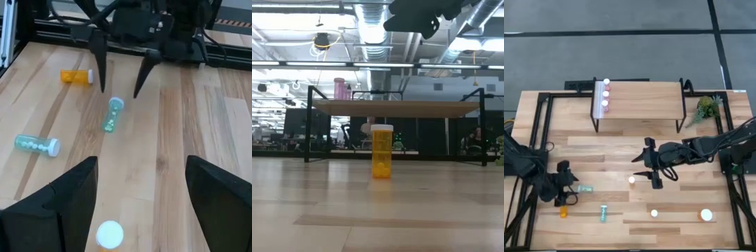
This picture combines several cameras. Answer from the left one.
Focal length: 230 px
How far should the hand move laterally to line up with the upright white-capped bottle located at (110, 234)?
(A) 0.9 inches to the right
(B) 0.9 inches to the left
B
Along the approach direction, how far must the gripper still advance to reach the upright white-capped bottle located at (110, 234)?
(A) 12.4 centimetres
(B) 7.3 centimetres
B
